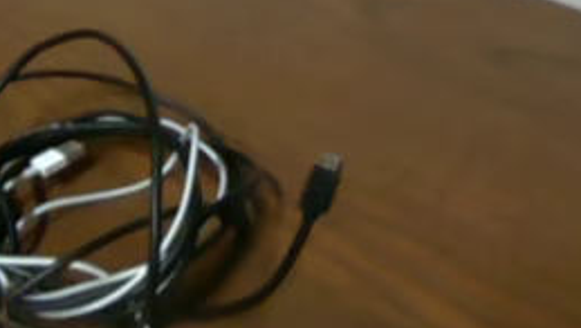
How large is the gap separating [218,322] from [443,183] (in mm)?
157

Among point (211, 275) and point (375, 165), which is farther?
point (375, 165)

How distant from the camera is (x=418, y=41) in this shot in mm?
529

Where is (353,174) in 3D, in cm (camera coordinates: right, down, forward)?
(3.7, 0.5, 42.7)

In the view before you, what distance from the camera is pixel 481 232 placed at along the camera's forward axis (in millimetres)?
402

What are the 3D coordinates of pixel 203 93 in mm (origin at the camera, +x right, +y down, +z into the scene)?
(-55, -46, 471)

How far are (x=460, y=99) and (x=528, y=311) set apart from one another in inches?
6.46

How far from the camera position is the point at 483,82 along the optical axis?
1.634ft

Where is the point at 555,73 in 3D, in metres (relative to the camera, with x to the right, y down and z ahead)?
(0.193, -0.066, 0.513)

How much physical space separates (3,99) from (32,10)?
3.94 inches

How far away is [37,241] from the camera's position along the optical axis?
1.245ft

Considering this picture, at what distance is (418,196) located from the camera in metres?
0.417

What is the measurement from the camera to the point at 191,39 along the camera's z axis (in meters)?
0.512

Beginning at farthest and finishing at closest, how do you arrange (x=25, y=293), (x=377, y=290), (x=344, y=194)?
(x=344, y=194) > (x=377, y=290) > (x=25, y=293)

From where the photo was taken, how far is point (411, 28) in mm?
541

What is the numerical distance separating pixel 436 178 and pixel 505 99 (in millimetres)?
98

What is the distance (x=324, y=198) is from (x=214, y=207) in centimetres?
7.8

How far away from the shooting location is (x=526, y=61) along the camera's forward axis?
0.520m

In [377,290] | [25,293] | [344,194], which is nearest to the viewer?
[25,293]

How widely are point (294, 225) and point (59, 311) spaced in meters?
0.125

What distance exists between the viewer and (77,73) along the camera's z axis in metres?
0.473

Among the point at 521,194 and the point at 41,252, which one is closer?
the point at 41,252

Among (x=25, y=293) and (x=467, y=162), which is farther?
(x=467, y=162)
